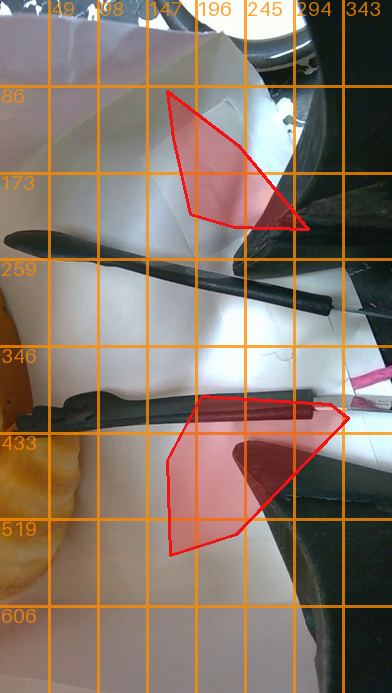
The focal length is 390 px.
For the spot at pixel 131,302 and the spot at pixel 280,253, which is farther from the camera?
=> the spot at pixel 131,302
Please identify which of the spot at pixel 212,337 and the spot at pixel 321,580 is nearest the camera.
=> the spot at pixel 321,580
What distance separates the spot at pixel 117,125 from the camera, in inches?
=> ~6.1 inches
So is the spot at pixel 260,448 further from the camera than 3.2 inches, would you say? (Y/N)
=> Y
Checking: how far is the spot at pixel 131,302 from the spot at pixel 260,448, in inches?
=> ~3.1 inches
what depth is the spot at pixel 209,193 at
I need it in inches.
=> ~5.9 inches
